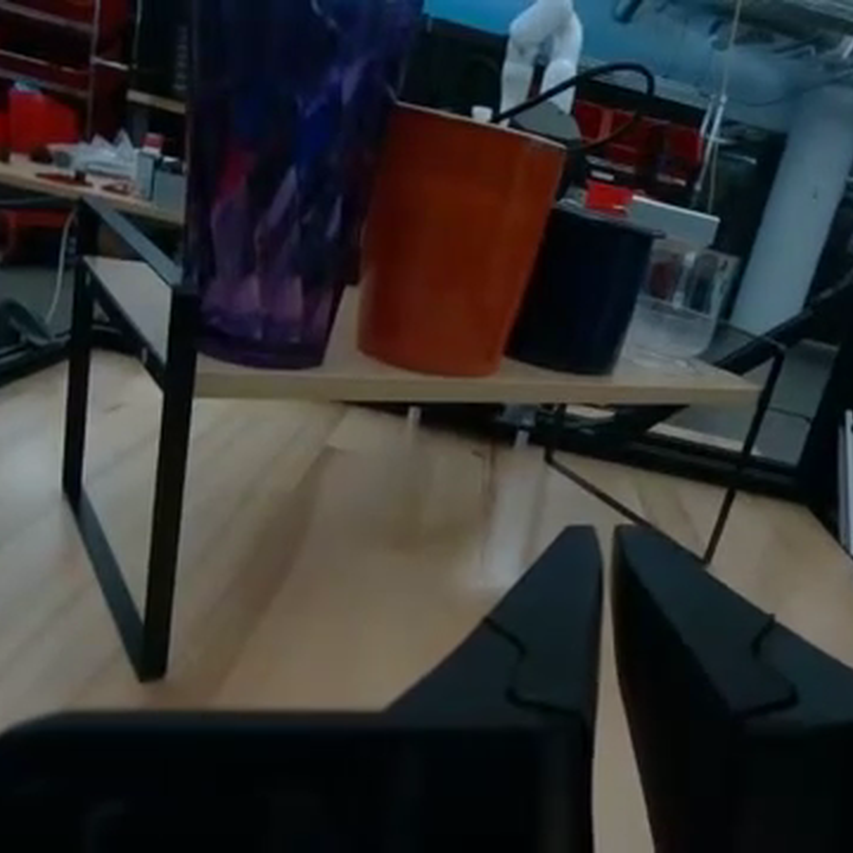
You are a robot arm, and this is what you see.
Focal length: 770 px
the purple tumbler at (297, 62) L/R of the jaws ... left
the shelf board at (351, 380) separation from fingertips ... 10.1 inches
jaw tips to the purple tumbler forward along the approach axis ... 8.3 inches
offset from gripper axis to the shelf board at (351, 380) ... 3.8 inches left, 1.6 inches down
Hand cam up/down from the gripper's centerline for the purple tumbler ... up
